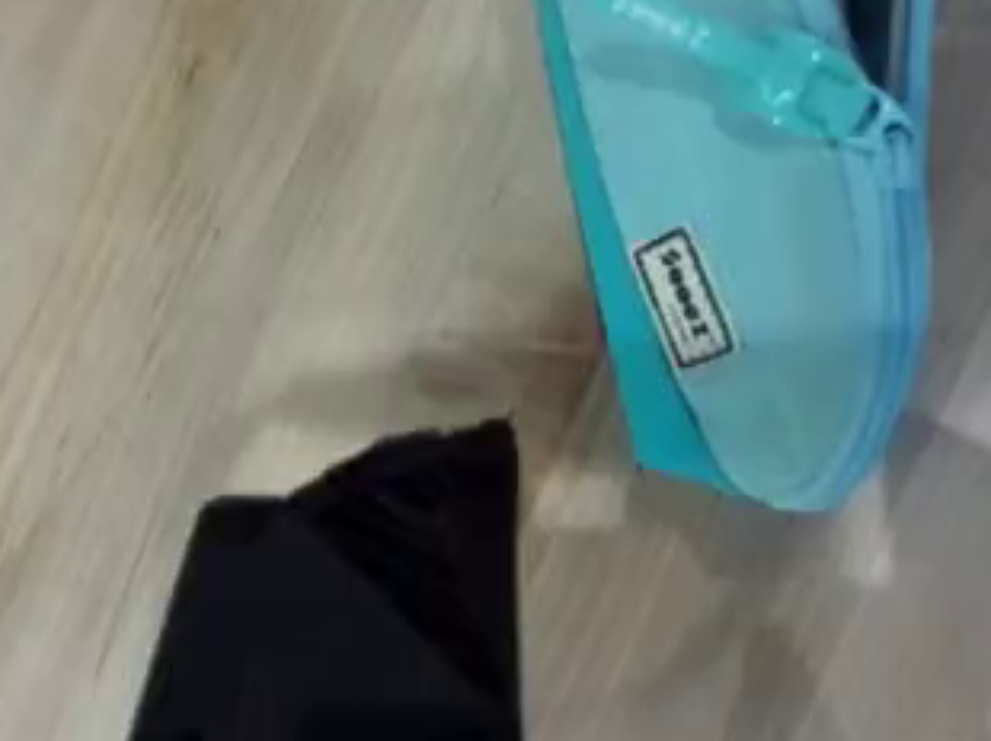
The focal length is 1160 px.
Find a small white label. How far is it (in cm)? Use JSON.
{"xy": [682, 301], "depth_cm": 28.2}
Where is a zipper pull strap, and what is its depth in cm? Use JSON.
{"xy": [797, 81], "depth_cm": 23.2}
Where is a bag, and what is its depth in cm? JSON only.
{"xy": [733, 65], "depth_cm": 24.2}
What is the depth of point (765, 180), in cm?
25.5
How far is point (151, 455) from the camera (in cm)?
33.6
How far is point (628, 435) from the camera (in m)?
0.33
